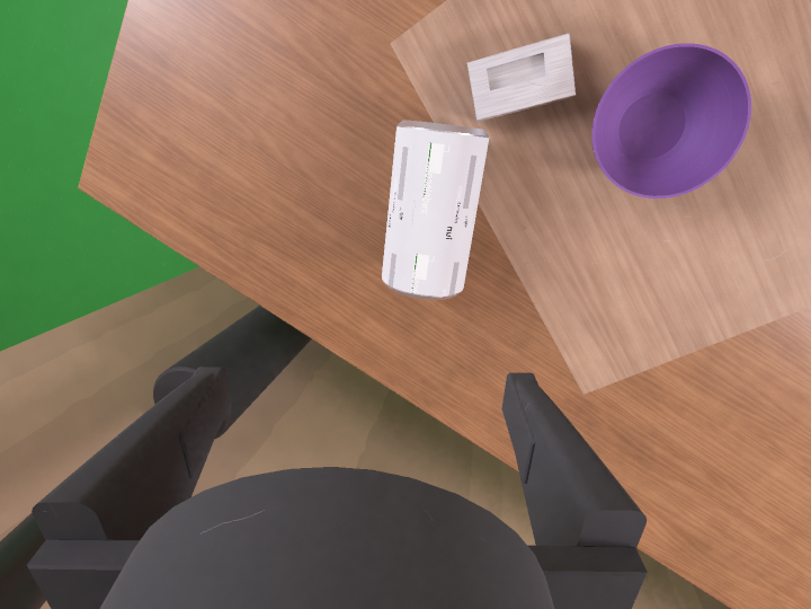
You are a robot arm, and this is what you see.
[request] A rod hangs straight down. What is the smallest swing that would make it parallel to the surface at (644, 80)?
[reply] 44 deg
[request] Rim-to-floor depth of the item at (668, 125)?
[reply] 0.034 m
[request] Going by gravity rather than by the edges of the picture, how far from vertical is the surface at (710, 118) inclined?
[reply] 42 deg
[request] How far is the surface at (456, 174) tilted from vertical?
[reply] 60 deg
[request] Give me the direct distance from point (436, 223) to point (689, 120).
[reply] 0.190 m
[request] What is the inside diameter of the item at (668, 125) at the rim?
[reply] 0.089 m
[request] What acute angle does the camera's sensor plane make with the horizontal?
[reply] 23 deg
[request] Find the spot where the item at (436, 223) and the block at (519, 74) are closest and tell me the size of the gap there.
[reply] 0.006 m
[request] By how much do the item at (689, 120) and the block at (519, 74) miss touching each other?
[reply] 0.018 m
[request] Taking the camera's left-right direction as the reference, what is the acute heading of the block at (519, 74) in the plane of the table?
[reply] 13 deg
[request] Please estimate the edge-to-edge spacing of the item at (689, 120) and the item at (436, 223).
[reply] 0.067 m
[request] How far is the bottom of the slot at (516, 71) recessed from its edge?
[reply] 0.006 m
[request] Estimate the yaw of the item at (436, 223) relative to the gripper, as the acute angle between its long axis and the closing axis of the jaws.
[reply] 85 deg
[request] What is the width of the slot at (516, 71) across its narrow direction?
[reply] 0.014 m
